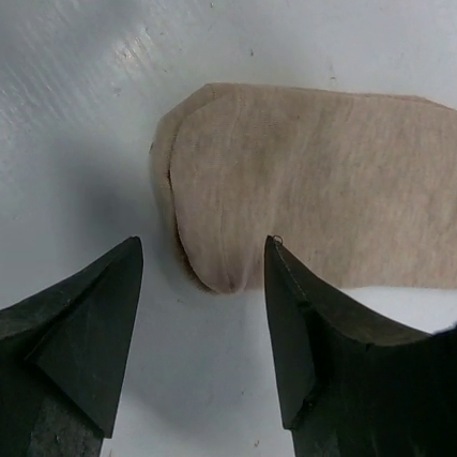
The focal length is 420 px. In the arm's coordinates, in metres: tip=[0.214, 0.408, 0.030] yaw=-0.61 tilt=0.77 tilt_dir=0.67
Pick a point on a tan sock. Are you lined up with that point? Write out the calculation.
Tan sock: pixel (386, 189)
Spot straight below the gripper: (193, 240)
Gap right in the image ≈ 0.087 m
Gap up in the image ≈ 0.017 m
Image right, in the arm's axes = (cos(yaw), sin(yaw)) = (cos(-0.61), sin(-0.61)) = (0.820, -0.573)
Image up, in the arm's axes = (-sin(yaw), cos(yaw)) = (0.573, 0.820)
Move = gap right · image right + gap up · image up = 0.087 · (0.820, -0.573) + 0.017 · (0.573, 0.820) = (0.081, -0.036) m
Goal = tip + move = (0.214, 0.408) + (0.081, -0.036) = (0.295, 0.372) m
Distance to move = √(0.081² + (-0.036)²) = 0.089 m
Lined up (within 0.02 m)? 0.089 ≥ 0.02, so no
